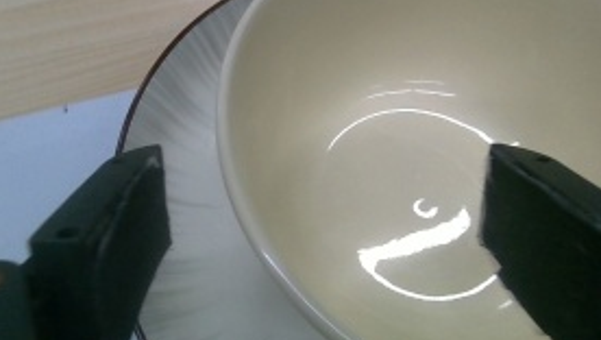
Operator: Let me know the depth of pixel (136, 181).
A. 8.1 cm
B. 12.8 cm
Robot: A.
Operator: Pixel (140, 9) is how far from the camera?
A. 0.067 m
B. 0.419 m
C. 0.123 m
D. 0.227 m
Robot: D.
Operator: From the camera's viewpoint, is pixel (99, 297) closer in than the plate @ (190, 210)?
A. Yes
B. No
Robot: A.
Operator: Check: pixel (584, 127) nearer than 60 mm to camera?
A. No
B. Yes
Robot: A.
